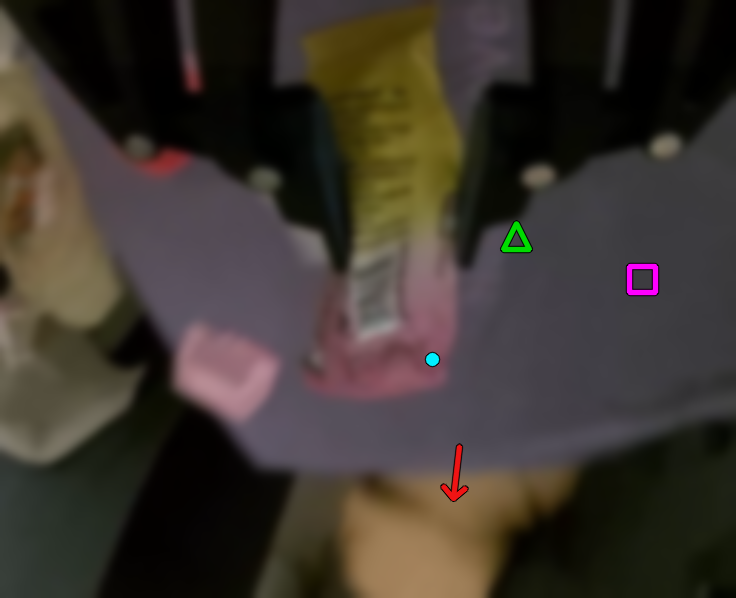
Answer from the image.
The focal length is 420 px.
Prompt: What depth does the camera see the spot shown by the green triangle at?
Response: 23.8 centimetres.

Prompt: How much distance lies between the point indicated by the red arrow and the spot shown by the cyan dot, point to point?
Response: 41.3 centimetres.

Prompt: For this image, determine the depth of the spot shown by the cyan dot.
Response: 14.9 centimetres.

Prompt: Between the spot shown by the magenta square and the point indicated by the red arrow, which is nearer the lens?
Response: The spot shown by the magenta square.

